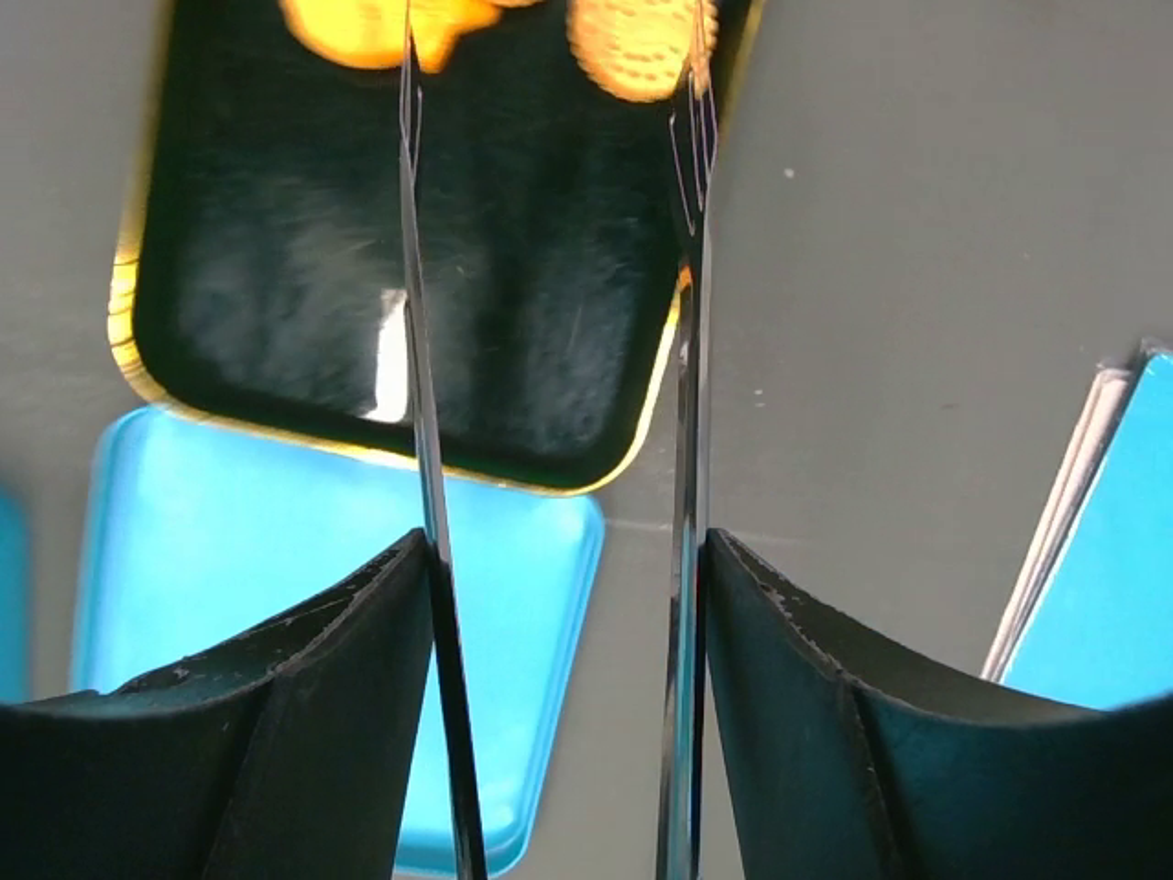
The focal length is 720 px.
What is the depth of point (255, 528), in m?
0.276
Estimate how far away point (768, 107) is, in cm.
26.4
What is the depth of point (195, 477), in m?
0.268
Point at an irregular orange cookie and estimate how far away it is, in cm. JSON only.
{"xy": [633, 46], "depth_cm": 24.0}
